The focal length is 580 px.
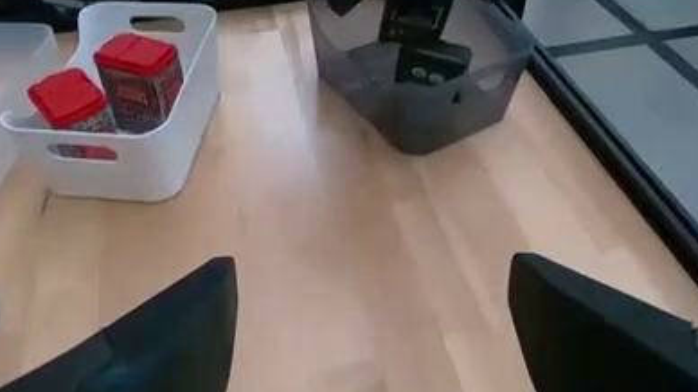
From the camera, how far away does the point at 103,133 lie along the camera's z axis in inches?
18.35

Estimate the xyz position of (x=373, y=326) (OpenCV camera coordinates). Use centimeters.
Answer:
(1.6, 9.1, 41.2)

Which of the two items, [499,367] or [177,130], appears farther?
[177,130]

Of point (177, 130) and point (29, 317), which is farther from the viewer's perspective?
point (177, 130)

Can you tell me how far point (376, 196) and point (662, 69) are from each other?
6.852 ft

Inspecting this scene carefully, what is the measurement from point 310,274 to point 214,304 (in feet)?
1.170

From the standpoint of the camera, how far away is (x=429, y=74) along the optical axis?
49.9 centimetres

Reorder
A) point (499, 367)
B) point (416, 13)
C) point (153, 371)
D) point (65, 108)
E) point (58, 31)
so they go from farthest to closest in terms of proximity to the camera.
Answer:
point (58, 31), point (416, 13), point (65, 108), point (499, 367), point (153, 371)

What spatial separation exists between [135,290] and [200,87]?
194 mm

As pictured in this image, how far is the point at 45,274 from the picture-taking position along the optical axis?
438 mm

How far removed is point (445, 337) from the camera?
0.407 meters

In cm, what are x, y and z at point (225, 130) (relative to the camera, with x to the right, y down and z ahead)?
(-12.0, -6.4, 55.8)

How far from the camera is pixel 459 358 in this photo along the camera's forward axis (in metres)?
0.395

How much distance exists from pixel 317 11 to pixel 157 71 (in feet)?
0.579

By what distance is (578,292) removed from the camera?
88 millimetres

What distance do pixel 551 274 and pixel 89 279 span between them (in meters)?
0.415

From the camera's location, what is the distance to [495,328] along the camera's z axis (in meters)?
0.412

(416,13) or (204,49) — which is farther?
(204,49)

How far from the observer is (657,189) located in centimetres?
48.7

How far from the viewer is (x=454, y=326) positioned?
41.2 cm

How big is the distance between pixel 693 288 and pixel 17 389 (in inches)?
18.65

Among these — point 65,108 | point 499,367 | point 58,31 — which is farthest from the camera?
point 58,31

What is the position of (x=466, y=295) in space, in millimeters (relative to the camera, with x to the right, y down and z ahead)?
(84, 72, 430)
